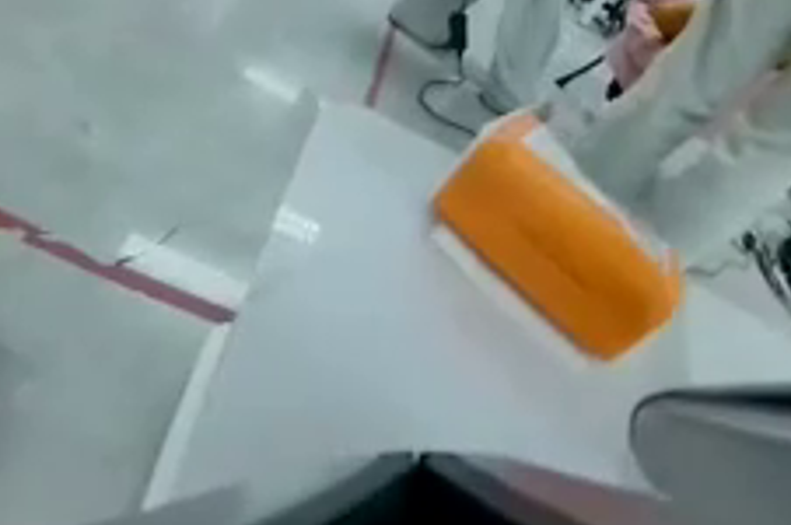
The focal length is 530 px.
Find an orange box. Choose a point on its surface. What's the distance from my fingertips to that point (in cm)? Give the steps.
Where the fingertips would meet: pixel (445, 431), depth ~ 11.0 cm
Orange box: pixel (561, 239), depth ~ 30.0 cm
Forward = object depth - fingertip depth = 30.0 - 11.0 = 19.0 cm
Right of the fingertips ~ 8.1 cm
Down from the fingertips ~ -2.4 cm
Straight-line distance = sqrt(forward**2 + right**2 + down**2) = sqrt(19.0**2 + 8.1**2 + (-2.4)**2) = 20.8 cm
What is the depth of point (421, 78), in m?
1.471
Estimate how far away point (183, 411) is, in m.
0.497
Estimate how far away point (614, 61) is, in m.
1.798
